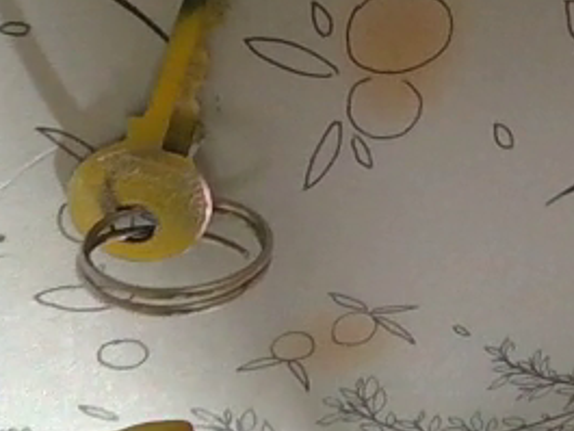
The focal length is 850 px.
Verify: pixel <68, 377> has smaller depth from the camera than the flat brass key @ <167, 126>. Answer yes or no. no
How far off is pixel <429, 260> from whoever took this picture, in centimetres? approximately 11.9 cm
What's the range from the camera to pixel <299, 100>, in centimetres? approximately 10.0 cm
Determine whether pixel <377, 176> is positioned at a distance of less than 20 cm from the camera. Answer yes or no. yes
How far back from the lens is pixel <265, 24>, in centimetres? approximately 9.4 cm
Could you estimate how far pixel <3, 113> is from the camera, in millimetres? approximately 96 mm
